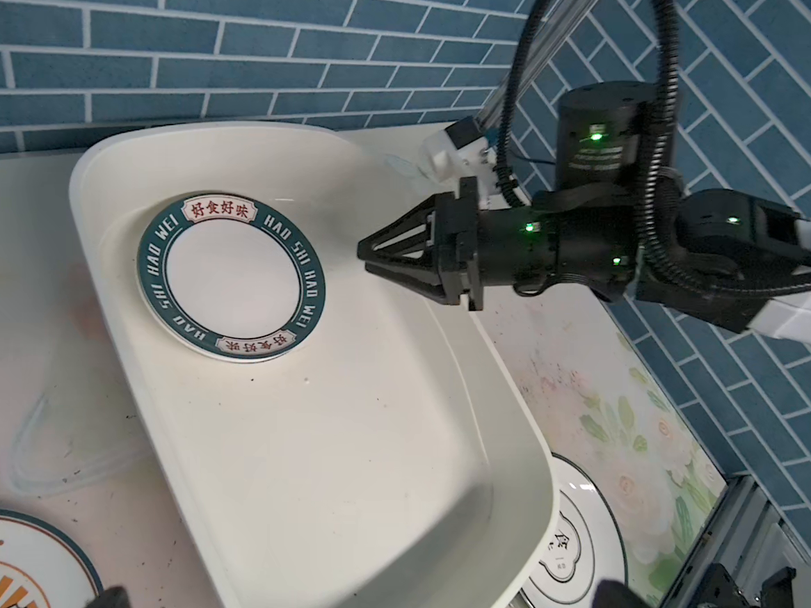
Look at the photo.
- If the gripper moves 15 inches in the direction it points, is it still short of the plastic bin near (337, 456), or not? Reply YES or NO.
= NO
- hmm, the plastic bin near (337, 456)... left of my hand or right?
= left
